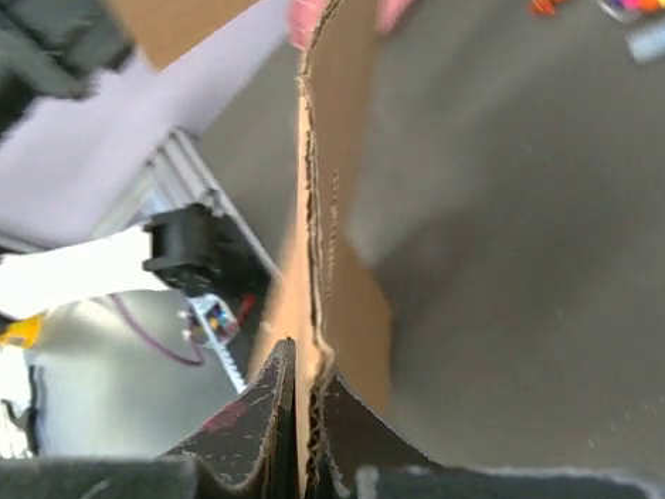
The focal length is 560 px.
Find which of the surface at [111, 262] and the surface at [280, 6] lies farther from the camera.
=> surface at [280, 6]
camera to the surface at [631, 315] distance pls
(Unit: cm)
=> 46.4
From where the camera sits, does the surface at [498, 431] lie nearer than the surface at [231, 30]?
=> Yes
